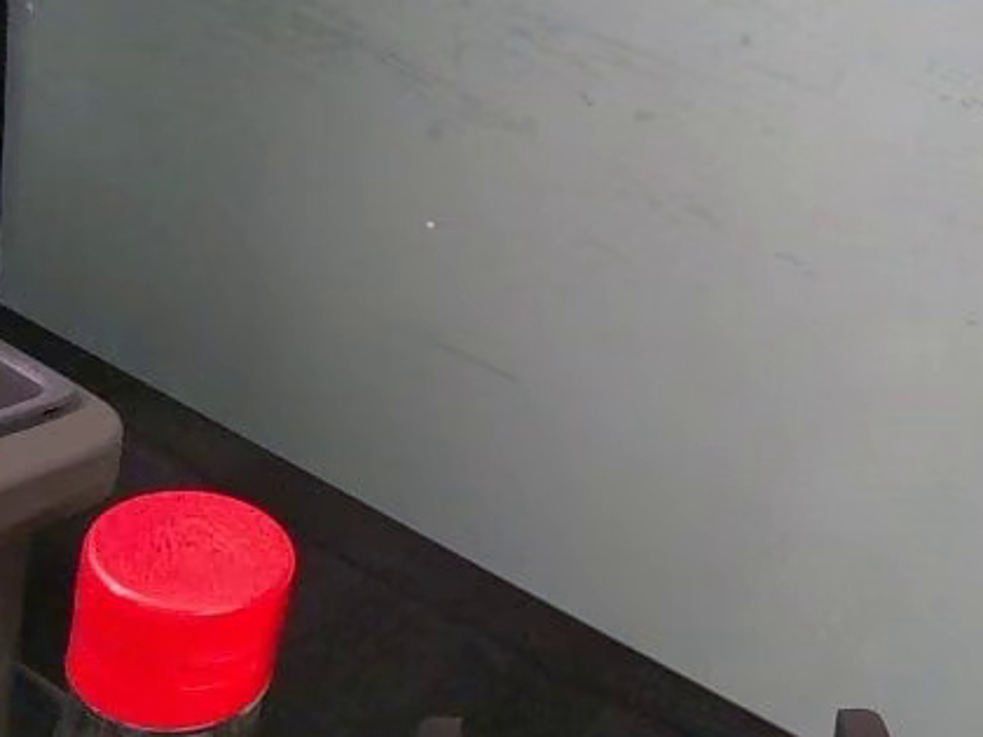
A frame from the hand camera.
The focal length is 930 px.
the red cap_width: 3 cm
